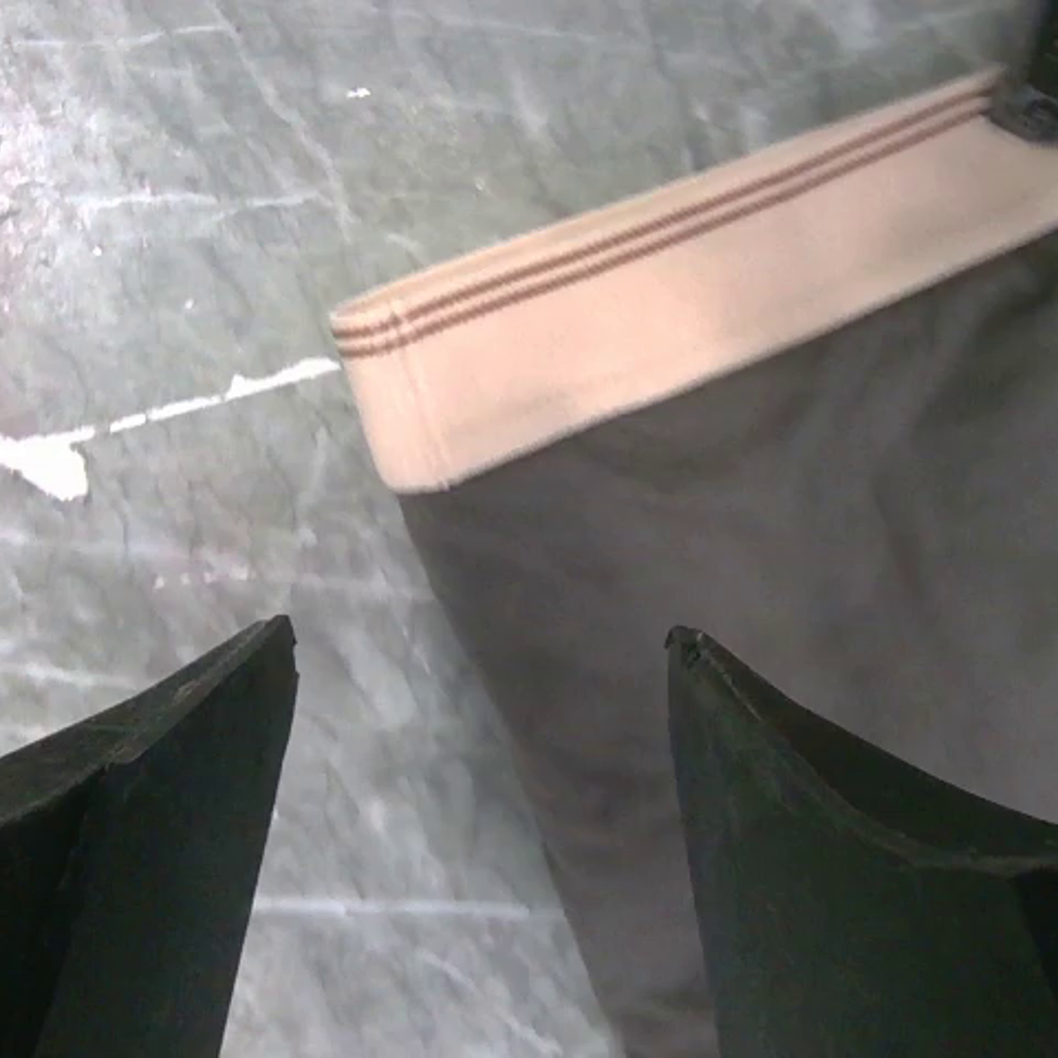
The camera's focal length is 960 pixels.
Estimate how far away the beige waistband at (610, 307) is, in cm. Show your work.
Physical size: about 14.8 cm
Endpoints: (359, 409), (1021, 142)
Size in the image = sqrt((1021 - 359)^2 + (409 - 142)^2) = 714 px
Distance = focal length * physical size / size in the image = 960 * 14.8 / 714 = 19.9 cm
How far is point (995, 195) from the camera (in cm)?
19.7
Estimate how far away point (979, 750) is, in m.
0.228
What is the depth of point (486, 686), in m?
0.214
